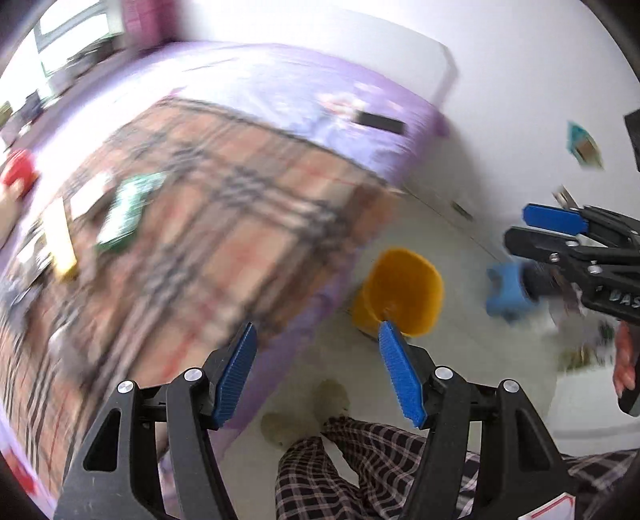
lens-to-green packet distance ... 17.2 cm.
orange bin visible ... Yes.
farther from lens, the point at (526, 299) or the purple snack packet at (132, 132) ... Not in frame.
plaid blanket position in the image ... (224, 224)
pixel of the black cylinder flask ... Not in the image.
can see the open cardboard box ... No.
